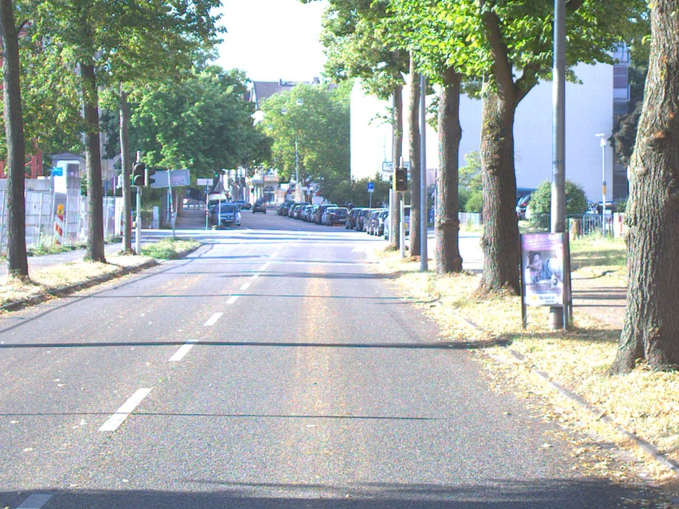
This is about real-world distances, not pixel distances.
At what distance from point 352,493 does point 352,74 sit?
55.0 meters

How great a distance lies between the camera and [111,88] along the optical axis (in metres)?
47.2

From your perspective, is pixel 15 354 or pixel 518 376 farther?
pixel 15 354

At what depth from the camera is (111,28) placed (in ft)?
145

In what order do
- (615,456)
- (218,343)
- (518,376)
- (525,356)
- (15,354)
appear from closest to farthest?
(615,456) → (518,376) → (525,356) → (15,354) → (218,343)

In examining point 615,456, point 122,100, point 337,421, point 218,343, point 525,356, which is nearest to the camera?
point 615,456

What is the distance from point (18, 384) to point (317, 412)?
13.5 feet

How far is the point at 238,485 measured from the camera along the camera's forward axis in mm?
10545

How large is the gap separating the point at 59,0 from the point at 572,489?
117 feet

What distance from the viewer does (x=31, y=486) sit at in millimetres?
10561

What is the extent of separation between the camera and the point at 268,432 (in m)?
13.1

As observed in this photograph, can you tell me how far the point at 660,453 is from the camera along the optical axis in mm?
11521

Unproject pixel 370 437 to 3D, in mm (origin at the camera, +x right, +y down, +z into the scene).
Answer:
(217, 1274, 12775)

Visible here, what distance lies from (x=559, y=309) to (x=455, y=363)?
125 inches

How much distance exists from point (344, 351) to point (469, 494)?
10827 mm

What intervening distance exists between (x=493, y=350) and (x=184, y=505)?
38.7 ft

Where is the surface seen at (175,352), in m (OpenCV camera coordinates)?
(-1.86, 1.11, 20.69)

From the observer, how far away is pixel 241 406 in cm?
1486

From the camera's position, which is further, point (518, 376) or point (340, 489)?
point (518, 376)

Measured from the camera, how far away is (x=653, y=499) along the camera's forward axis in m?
9.92

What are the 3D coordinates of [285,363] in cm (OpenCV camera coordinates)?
(-56, 114, 1914)

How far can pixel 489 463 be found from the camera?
11500 mm

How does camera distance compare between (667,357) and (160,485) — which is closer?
(160,485)
